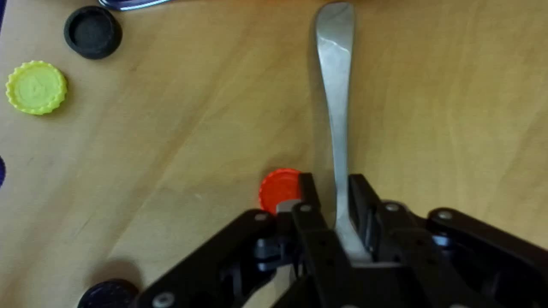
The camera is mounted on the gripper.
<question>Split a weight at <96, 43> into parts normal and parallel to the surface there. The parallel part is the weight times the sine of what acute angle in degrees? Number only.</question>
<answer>3</answer>
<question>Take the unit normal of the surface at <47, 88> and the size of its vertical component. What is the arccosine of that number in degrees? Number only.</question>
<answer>1</answer>
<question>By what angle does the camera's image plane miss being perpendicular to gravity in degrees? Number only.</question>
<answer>10</answer>
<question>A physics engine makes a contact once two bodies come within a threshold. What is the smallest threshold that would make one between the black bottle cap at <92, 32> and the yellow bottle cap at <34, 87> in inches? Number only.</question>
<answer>0.6</answer>
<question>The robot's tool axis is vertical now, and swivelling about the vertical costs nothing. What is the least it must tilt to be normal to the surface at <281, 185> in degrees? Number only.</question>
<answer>14</answer>
